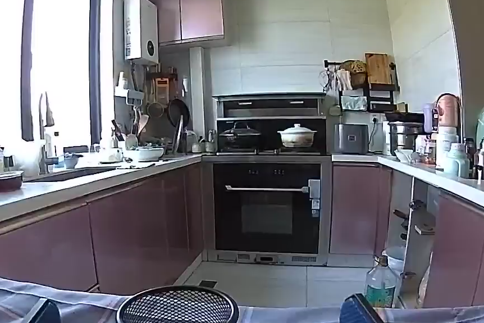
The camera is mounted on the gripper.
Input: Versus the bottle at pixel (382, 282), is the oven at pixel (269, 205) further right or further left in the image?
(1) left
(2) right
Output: 1
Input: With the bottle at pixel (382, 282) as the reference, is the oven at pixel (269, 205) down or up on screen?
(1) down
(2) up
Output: 2
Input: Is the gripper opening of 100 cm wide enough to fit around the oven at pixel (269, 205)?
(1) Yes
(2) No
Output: 1
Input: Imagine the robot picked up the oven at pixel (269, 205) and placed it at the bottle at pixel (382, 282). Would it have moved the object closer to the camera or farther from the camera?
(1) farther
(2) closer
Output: 2
